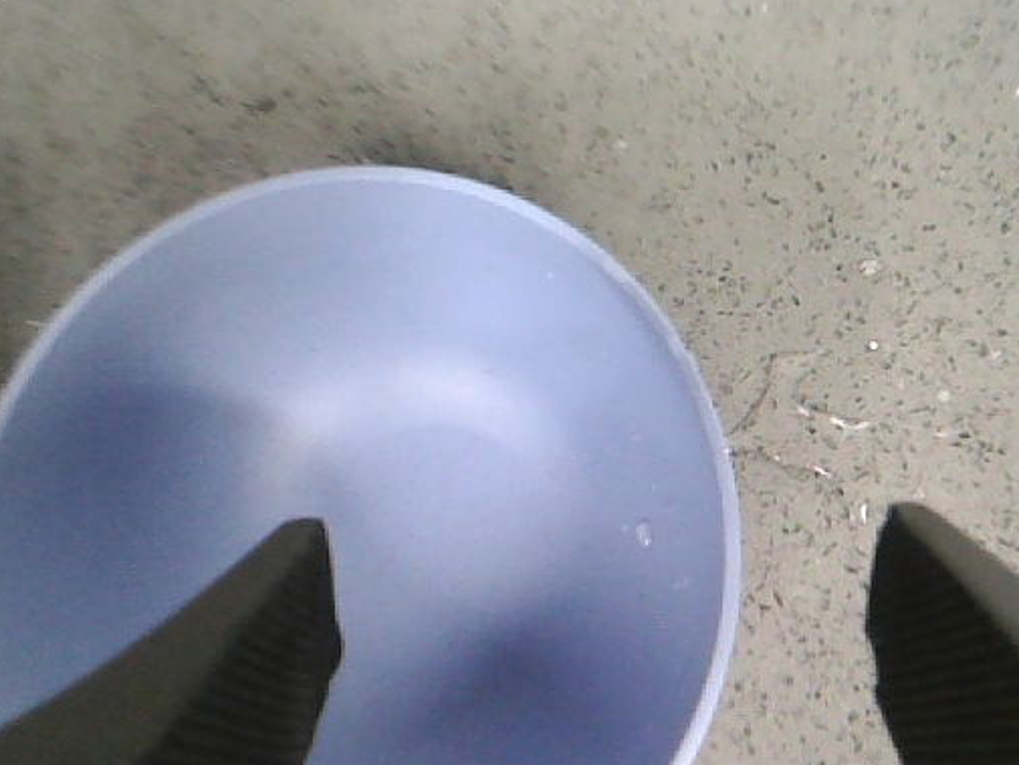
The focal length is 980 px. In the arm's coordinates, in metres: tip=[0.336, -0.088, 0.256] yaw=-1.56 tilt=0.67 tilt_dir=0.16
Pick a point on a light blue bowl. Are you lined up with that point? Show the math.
Light blue bowl: at (390, 354)
Going straight down, the gripper lands at: (668, 599)
Error right in the picture ≈ -0.071 m
Error up in the picture ≈ 0.065 m
Picture right, in the arm's axes = (cos(yaw), sin(yaw)) = (cos(-1.56), sin(-1.56)) = (0.011, -1.000)
Picture up, in the arm's axes = (-sin(yaw), cos(yaw)) = (1.000, 0.011)
Move = error right × picture right + error up × picture up = -0.071 × (0.011, -1.000) + 0.065 × (1.000, 0.011) = (0.064, 0.072) m
Goal = tip + move = (0.336, -0.088) + (0.064, 0.072) = (0.400, -0.016) m
Distance to move = √(0.064² + 0.072²) = 0.096 m
Lined up (within 0.02 m)? 0.096 ≥ 0.02, so no
